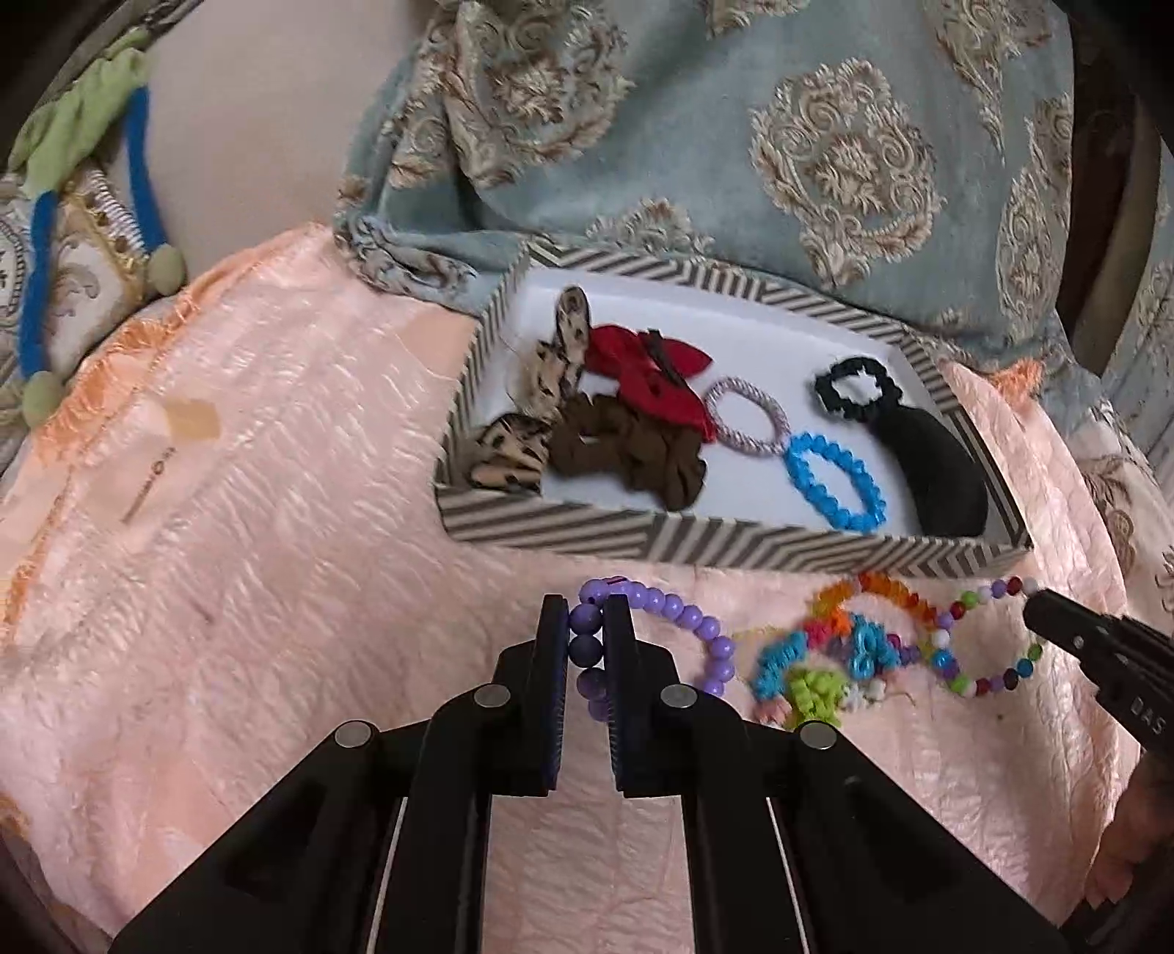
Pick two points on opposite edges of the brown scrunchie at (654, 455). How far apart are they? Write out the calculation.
Physical span ~ 7.0 cm
Edges: (555, 424), (704, 475)
Span in the image = sqrt((704 - 555)**2 + (475 - 424)**2) = 157 px
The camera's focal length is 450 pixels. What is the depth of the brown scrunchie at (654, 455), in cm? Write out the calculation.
Depth = focal length * physical span / span in the image = 450 * 7.0 / 157 = 20.1 cm
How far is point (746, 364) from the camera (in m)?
0.281
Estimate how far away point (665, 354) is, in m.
0.234
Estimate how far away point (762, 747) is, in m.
0.068
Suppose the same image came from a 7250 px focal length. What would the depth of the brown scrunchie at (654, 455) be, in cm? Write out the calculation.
Depth = focal length * physical span / span in the image = 7250 * 7.0 / 157 = 323.2 cm
